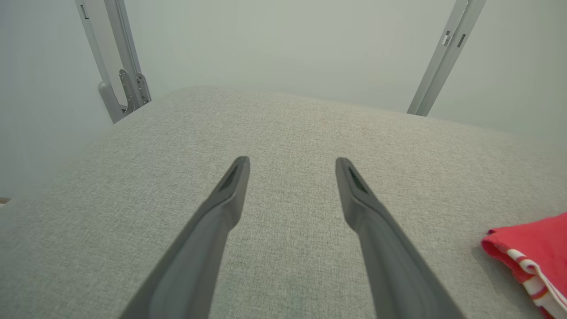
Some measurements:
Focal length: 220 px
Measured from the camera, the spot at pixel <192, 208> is 8 inches away.
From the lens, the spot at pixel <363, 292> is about 6 inches away.
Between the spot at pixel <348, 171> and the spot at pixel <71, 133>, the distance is 33 inches.
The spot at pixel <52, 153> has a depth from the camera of 22 inches.
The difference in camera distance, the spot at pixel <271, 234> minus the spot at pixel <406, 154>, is -4 inches.
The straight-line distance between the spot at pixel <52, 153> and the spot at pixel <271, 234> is 29 inches.
